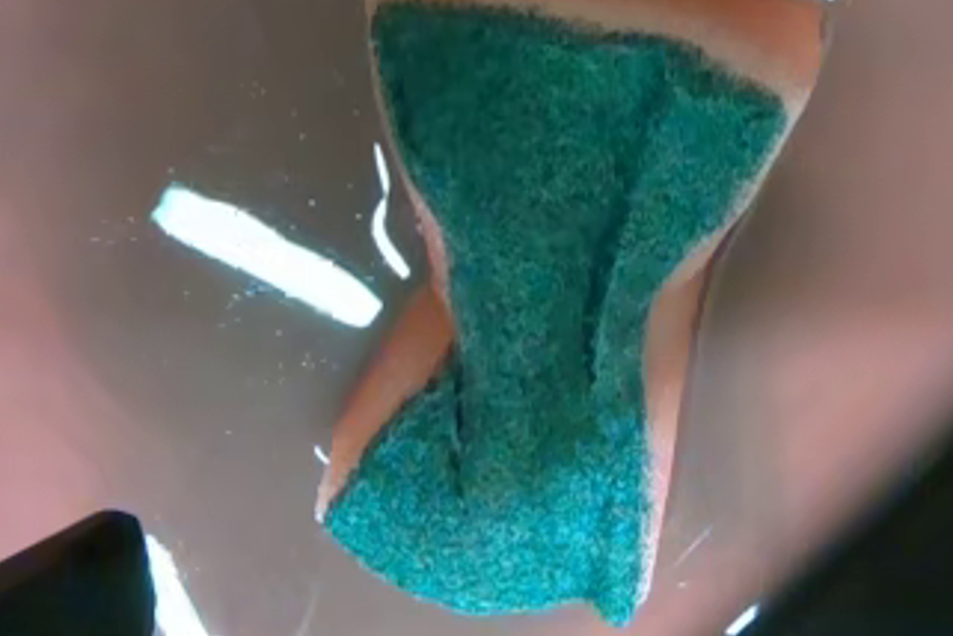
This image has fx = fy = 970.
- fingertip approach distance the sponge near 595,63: 30 mm.
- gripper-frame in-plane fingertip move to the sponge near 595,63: Left by 2 mm, then up by 42 mm.
